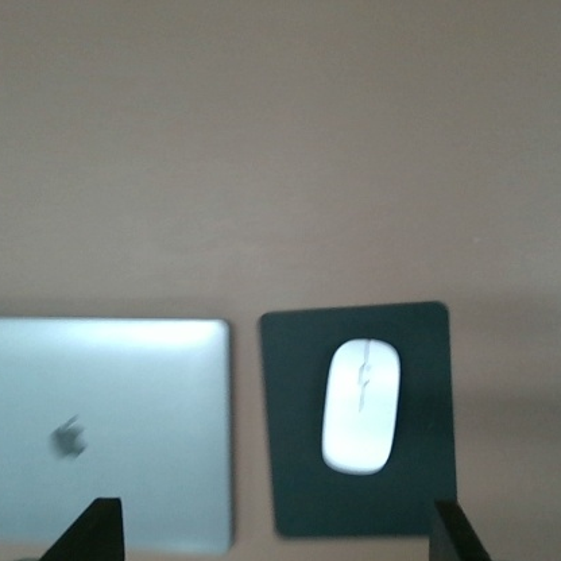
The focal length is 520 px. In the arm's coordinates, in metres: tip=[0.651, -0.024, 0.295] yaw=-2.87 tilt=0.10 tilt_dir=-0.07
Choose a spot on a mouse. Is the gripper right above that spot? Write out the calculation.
Mouse: at (359, 405)
Where the gripper would land: (329, 386)
Error right in the picture ≈ 0.025 m
Error up in the picture ≈ -0.016 m
Picture right, in the arm's axes = (cos(yaw), sin(yaw)) = (cos(-2.87), sin(-2.87)) = (-0.963, -0.268)
Picture up, in the arm's axes = (-sin(yaw), cos(yaw)) = (0.268, -0.963)
Move = error right · picture right + error up · picture up = 0.025 · (-0.963, -0.268) + (-0.016) · (0.268, -0.963) = (-0.028, 0.009) m
Goal = tip + move = (0.651, -0.024) + (-0.028, 0.009) = (0.623, -0.015) m
Length of the move = √((-0.028)² + 0.009²) = 0.029 m
Lined up (within 0.02 m)? 0.029 ≥ 0.02, so no
